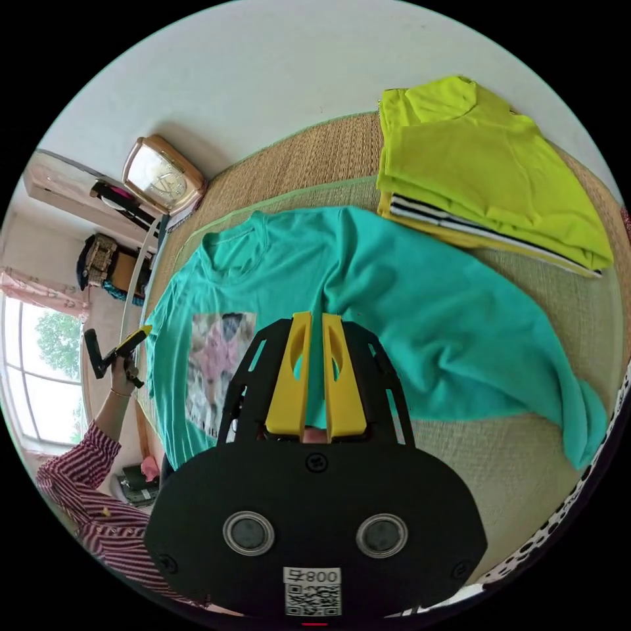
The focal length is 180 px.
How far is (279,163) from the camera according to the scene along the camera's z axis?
0.329m

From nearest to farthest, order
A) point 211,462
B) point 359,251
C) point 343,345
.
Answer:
point 211,462
point 343,345
point 359,251

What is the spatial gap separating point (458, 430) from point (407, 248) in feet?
0.639

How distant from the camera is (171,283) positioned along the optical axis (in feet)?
1.492

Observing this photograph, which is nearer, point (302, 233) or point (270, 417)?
point (270, 417)

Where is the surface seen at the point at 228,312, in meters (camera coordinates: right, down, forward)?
(-0.156, -0.015, 0.302)

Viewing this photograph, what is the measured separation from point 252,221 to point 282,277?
143 mm

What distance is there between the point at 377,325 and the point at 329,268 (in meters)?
0.090

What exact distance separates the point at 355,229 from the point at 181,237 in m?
0.660

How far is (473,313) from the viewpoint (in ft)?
0.464

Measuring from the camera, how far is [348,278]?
0.659 ft

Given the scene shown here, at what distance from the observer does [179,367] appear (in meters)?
0.360

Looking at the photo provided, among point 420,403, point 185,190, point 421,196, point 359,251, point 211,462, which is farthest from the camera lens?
point 185,190

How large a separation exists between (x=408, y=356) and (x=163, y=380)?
0.572 m

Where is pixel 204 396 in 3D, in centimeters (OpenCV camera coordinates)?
(-21.9, 14.5, 29.9)

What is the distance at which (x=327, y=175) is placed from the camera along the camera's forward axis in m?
0.260

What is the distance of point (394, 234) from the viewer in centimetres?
17.1

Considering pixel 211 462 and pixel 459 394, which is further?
pixel 459 394

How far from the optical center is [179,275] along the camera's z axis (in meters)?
0.431

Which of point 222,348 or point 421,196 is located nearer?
point 421,196

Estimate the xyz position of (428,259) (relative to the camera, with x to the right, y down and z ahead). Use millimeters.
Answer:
(114, -63, 163)

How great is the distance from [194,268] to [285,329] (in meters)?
0.433

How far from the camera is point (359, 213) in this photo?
7.60 inches
